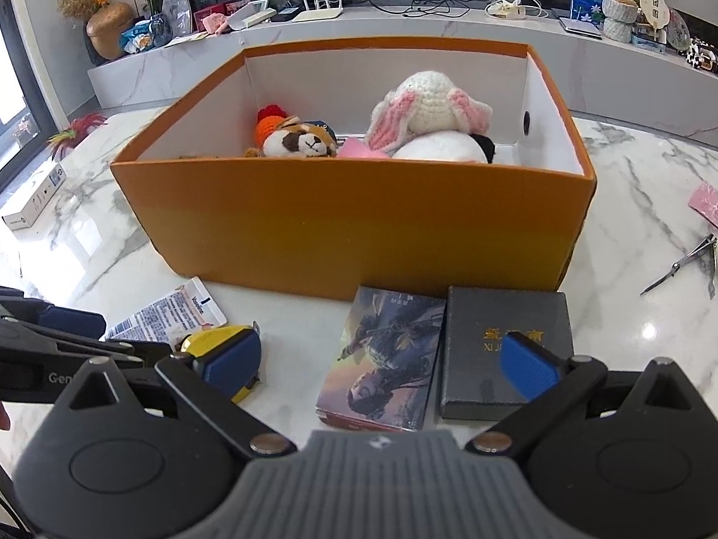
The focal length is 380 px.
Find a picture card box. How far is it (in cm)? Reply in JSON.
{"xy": [378, 379], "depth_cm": 19.4}
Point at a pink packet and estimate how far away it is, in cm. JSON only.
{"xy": [706, 199], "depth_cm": 30.2}
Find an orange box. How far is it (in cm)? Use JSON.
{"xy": [322, 226], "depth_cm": 20.6}
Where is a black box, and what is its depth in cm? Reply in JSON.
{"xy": [477, 392], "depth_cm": 17.4}
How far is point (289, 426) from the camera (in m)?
0.199
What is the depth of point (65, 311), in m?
0.166
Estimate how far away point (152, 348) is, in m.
0.176
